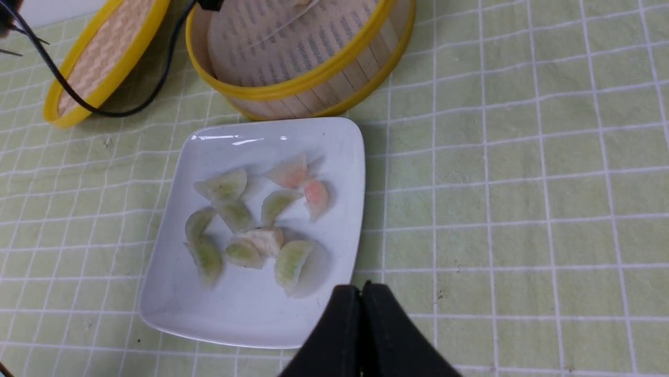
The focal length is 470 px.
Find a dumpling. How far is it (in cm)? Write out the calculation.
Position in the image: (296, 250)
Edges: (280, 285), (301, 240)
Size in the image = √((301 − 280)² + (285 − 240)²) = 50 px
Physical size ≈ 4.7 cm
Depth = focal length × physical size ÷ size in the image = 470 × 4.7 ÷ 50 = 44.2 cm
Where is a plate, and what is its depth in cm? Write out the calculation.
Position in the image: (242, 314)
Edges: (233, 345), (282, 120)
Size in the image = √((282 − 233)² + (345 − 120)²) = 230 px
Physical size ≈ 23.7 cm
Depth = focal length × physical size ÷ size in the image = 470 × 23.7 ÷ 230 = 48.4 cm
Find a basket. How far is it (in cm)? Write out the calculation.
Position in the image: (331, 84)
Edges: (191, 60), (399, 60)
Size in the image = 399 − 191 = 208 px
Physical size ≈ 23.2 cm
Depth = focal length × physical size ÷ size in the image = 470 × 23.2 ÷ 208 = 52.4 cm
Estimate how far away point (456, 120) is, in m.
0.463
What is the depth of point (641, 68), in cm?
41.5
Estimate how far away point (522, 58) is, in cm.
46.1
